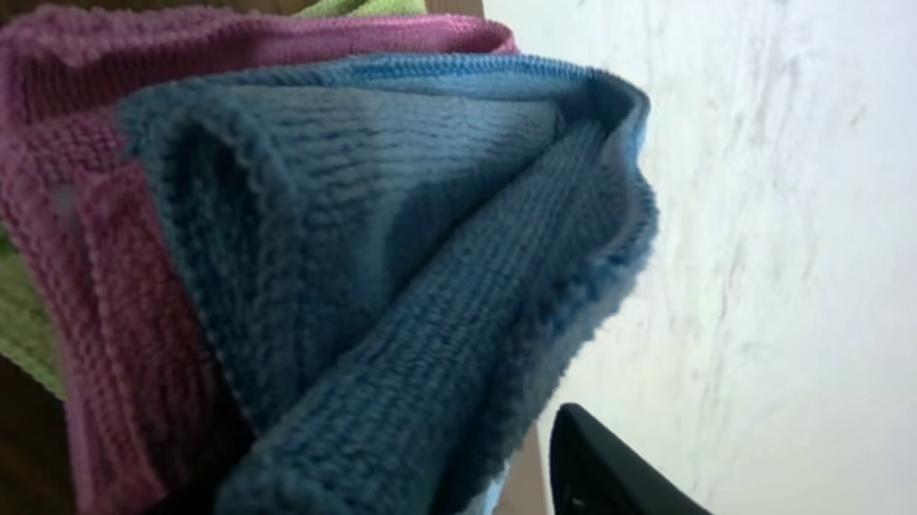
To aim the arm at the cloth at column 11, row 326, jog it 8 cm to the left and 2 cm up.
